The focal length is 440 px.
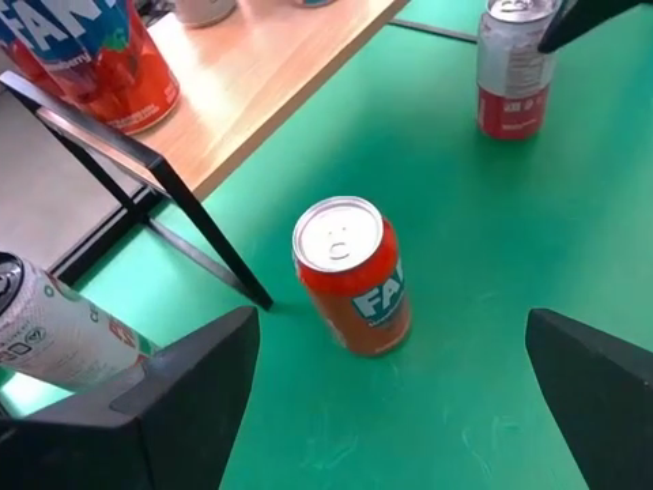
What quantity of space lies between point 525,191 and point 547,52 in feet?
0.384

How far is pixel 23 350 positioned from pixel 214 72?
21.8 cm

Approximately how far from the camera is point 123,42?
0.887ft

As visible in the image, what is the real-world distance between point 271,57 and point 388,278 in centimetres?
18.6

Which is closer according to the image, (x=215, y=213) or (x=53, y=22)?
(x=53, y=22)

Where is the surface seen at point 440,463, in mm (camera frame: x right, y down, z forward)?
(74, 143, 281)

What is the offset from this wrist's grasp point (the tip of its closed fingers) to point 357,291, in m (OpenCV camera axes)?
(0.001, 0.007, 0.142)

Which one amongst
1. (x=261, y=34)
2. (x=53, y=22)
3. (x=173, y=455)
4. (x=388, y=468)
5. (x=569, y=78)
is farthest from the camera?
(x=569, y=78)

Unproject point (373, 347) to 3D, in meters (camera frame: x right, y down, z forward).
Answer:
(0.035, 0.075, 0.320)

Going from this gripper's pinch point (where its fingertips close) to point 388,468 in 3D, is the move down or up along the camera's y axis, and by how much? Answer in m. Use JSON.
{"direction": "down", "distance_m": 0.128}

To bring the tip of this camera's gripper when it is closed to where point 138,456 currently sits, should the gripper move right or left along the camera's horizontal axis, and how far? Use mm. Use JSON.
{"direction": "left", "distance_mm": 42}

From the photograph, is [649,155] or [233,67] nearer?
[233,67]

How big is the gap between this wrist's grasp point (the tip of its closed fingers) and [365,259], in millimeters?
130

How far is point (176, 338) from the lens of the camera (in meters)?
0.384

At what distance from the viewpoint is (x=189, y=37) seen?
1.215 feet

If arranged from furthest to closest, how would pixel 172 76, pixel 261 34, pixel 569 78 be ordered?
pixel 569 78 → pixel 261 34 → pixel 172 76

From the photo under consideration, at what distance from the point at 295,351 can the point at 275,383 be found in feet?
0.092

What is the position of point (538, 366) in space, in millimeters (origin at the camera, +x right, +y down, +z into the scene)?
(49, 28, 98)

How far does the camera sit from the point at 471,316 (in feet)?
1.085

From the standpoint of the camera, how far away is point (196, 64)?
13.47 inches

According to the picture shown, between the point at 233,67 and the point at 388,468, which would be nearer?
the point at 388,468

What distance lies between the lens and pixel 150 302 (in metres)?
0.411

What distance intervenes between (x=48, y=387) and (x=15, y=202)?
75.33 inches

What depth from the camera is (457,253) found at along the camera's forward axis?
14.30 inches

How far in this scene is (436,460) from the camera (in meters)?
0.283

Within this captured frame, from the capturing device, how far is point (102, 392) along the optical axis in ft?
0.216

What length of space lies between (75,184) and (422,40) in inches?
71.20
